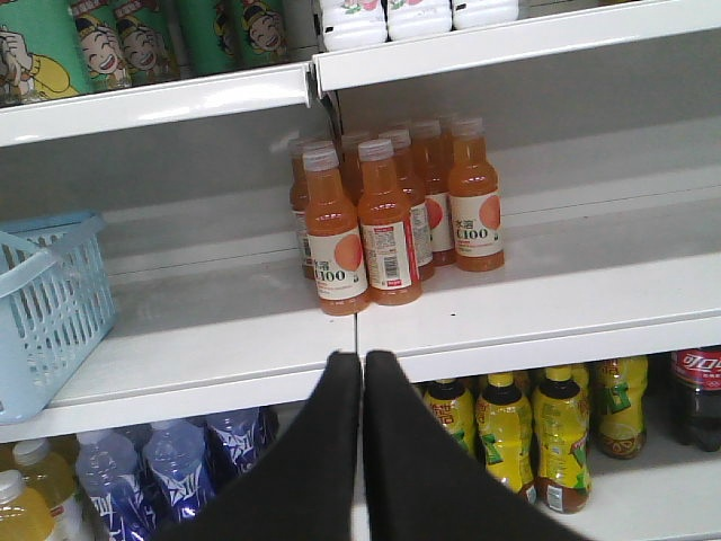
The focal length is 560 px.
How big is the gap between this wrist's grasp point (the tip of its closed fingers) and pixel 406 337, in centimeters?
48.9

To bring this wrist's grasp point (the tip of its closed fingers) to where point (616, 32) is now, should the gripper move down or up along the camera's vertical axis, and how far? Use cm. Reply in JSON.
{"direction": "up", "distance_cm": 21.2}

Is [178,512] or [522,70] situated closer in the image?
[178,512]

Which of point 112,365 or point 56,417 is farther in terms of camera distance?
point 112,365

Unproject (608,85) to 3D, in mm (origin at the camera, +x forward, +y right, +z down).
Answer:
(817, 363, -247)

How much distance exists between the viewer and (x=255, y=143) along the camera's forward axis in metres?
0.846

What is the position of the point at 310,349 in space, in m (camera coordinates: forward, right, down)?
(0.613, -0.054, 0.105)

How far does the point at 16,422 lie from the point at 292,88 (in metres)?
0.426

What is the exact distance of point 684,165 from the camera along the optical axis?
0.852 metres

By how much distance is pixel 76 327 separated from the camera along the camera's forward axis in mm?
643

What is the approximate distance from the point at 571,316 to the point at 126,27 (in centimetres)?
59.1

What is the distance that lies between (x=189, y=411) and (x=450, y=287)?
1.104 feet

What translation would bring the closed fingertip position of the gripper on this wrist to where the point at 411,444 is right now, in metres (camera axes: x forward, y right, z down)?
(-0.040, 0.007, -0.003)

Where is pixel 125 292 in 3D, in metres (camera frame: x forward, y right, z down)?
(0.862, -0.360, 0.059)

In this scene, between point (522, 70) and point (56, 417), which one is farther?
point (522, 70)

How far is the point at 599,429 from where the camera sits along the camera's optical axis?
785 mm

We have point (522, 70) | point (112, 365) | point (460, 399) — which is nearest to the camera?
point (112, 365)

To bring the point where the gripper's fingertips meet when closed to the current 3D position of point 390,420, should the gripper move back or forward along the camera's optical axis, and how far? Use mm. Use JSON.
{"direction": "back", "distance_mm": 33}

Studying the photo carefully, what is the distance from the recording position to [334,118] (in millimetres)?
829

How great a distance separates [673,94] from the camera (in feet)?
2.690

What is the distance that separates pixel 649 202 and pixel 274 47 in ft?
1.981

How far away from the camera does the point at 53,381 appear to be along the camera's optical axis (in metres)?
0.589

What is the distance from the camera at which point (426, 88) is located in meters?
0.827

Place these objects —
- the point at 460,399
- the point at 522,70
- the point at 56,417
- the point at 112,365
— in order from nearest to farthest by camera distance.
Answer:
the point at 56,417 → the point at 112,365 → the point at 460,399 → the point at 522,70

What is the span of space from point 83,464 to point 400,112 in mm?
639

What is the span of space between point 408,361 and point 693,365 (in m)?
0.421

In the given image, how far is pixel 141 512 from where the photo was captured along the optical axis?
727 millimetres
